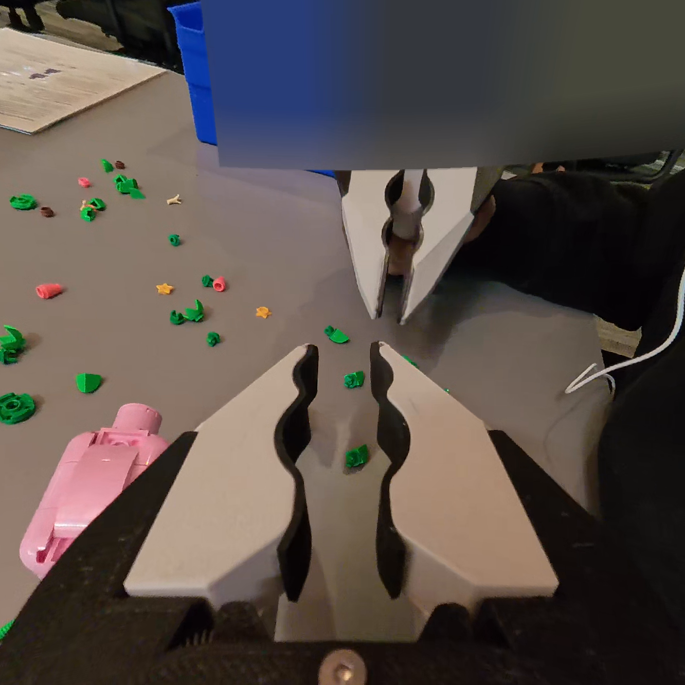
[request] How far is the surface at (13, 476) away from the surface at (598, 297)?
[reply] The surface at (13, 476) and the surface at (598, 297) are 40.8 cm apart.
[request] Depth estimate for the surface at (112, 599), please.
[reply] From where the picture was taken, the surface at (112, 599) is about 5.8 cm away.
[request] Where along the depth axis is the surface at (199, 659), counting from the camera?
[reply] Seen from the camera, the surface at (199, 659) lies at a depth of 4.7 cm.
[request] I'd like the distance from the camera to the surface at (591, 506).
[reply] Looking through the camera, the surface at (591, 506) is about 20.7 cm away.
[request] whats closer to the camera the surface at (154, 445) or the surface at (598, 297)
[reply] Between the surface at (154, 445) and the surface at (598, 297), the one more in the foreground is the surface at (154, 445).
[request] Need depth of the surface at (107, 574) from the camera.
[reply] Along the camera's viewing axis, the surface at (107, 574) is 6.2 cm out.
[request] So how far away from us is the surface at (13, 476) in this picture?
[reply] The photo places the surface at (13, 476) at a depth of 17.2 cm.
